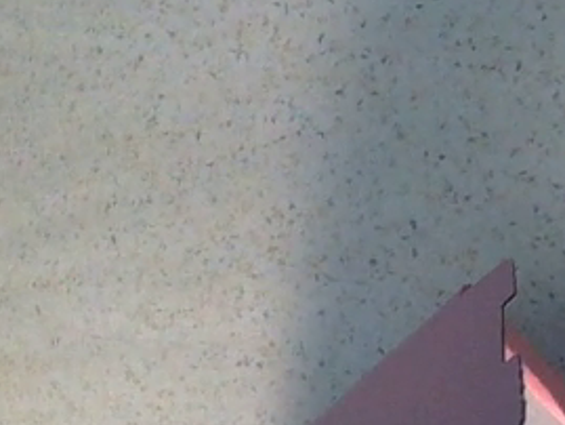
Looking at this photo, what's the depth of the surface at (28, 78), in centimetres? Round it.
53 centimetres or so.
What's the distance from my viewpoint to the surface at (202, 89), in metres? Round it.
Roughly 0.42 metres.
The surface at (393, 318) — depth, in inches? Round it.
I'd estimate 13 inches.
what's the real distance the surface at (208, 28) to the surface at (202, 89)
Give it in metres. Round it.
~0.03 metres
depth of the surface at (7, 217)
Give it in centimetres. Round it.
57 centimetres from the camera.
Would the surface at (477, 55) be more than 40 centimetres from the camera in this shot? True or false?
false
